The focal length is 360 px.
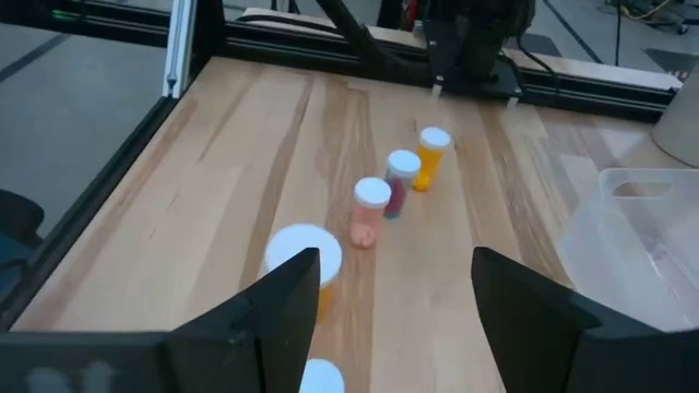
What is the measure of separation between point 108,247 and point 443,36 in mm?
525

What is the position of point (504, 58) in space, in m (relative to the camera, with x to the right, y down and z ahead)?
(0.219, -0.201, 0.504)

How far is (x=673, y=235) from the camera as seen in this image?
356 mm

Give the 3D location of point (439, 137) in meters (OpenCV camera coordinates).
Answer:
(0.079, -0.055, 0.316)

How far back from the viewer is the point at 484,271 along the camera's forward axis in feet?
0.298

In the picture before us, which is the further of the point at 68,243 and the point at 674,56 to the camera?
the point at 674,56

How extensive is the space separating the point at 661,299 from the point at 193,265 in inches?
15.33

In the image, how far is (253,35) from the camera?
0.500 m

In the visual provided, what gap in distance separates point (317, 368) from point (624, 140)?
511mm

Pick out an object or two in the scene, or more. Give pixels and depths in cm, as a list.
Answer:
- wooden table (220,164): 34.3 cm

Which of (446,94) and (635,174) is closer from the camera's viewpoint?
(635,174)

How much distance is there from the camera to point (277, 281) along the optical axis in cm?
8.2

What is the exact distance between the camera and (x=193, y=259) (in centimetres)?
27.1

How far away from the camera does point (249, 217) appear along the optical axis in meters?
0.304

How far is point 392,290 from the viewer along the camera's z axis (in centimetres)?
27.5

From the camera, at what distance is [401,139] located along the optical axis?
0.408 meters

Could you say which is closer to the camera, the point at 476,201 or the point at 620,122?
the point at 476,201
